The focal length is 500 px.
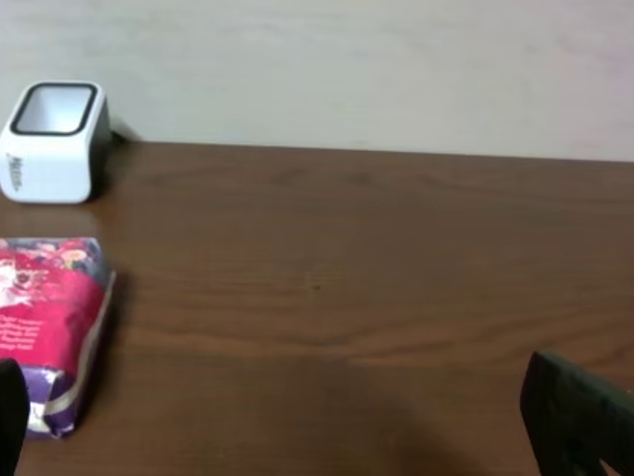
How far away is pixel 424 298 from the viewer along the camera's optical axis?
0.387 meters

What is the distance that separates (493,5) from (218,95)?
12.48 inches

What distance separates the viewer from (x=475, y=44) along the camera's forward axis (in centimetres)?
56.3

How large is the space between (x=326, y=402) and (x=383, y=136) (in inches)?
15.51

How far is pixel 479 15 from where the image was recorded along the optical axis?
546 mm

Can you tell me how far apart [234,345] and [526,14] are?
0.477m

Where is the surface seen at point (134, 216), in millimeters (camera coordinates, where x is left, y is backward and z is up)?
(172, -450, 20)

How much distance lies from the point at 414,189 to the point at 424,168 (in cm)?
6.1

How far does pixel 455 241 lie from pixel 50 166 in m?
0.375

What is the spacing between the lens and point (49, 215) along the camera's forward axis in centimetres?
43.9

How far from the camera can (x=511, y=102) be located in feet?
1.980

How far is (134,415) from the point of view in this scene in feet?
0.899

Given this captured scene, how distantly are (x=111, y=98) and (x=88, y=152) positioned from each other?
15.6cm

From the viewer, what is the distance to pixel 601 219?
0.520 meters

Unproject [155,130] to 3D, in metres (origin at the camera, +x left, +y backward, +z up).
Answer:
(0.198, -0.586, 0.133)

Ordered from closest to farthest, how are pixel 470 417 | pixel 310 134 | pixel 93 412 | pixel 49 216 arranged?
1. pixel 93 412
2. pixel 470 417
3. pixel 49 216
4. pixel 310 134

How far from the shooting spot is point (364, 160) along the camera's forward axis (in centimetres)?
59.8

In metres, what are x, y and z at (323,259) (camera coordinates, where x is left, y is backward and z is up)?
(-0.004, -0.420, -0.018)

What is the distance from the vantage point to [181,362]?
0.310 m

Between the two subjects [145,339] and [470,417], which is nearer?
[470,417]

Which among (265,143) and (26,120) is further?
(265,143)

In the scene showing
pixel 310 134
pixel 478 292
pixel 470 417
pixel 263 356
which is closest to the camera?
pixel 470 417

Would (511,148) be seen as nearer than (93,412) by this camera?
No
